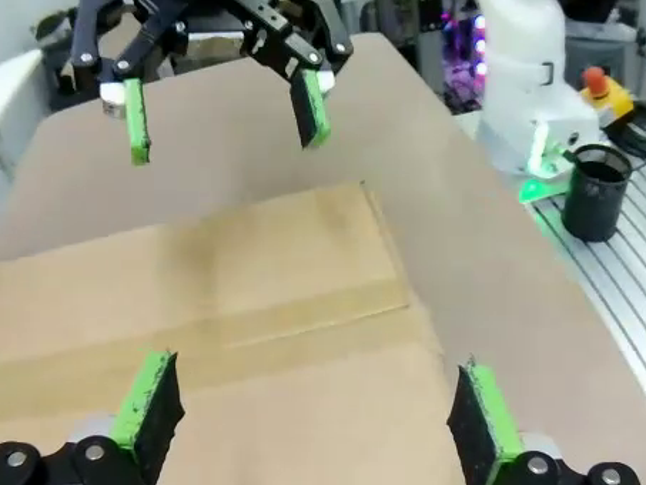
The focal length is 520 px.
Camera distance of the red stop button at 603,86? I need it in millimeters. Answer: 714 millimeters
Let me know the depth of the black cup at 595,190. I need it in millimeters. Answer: 569 millimeters
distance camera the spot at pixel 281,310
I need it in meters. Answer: 0.285 meters
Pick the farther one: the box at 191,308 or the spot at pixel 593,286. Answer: the spot at pixel 593,286
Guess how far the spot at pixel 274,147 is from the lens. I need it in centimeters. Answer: 59.5 centimeters
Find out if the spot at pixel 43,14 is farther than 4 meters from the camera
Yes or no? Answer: no
